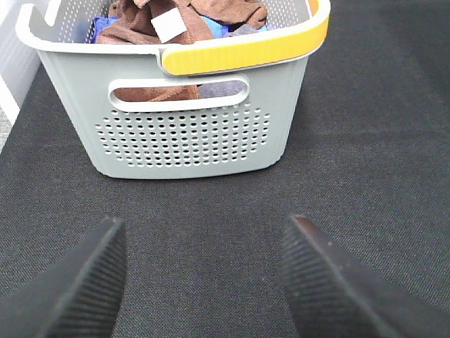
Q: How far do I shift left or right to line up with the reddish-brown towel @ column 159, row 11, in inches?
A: 1.7 inches to the left
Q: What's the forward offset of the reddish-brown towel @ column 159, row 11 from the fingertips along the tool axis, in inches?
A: 13.5 inches
